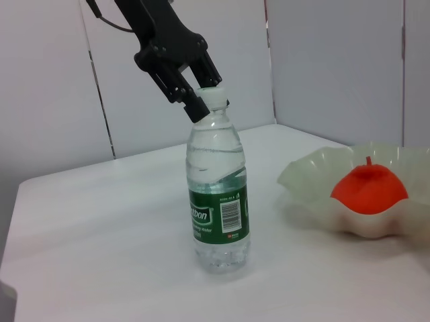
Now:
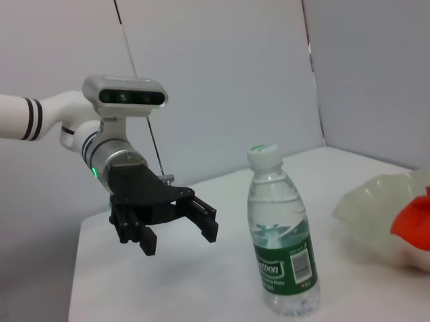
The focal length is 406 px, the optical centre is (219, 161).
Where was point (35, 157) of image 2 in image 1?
out of view
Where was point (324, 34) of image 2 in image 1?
[282, 10]
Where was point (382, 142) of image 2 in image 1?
[329, 121]
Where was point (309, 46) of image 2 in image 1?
[266, 23]
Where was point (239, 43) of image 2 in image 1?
[197, 10]
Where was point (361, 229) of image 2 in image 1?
[303, 196]
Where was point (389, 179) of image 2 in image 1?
[332, 151]
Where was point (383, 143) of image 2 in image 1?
[330, 121]
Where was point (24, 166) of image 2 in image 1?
out of view
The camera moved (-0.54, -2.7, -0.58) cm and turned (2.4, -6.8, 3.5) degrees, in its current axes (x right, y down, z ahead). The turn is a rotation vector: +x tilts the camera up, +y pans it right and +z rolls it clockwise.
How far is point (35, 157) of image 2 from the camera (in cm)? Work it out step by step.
Same point in image 1: out of view, so can't triangulate
Depth ≈ 84.9 cm
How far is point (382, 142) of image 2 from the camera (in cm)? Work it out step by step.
Same point in image 1: (329, 121)
Lens distortion: small
Without the rotation = (329, 121) rotated by (-2.4, 6.8, -3.5) degrees = (380, 128)
Shift in y = 128 − 142 = -14 px
Pixels from centre = 128 − 161 = -33 px
Depth = (focal length × move down − pixels from centre × move ahead) / shift = (406 × (-2.7) − (-33) × (-0.58)) / (-14) = (-1096.2 − 19.14) / (-14) = -1115.34 / (-14) = 79.7 cm
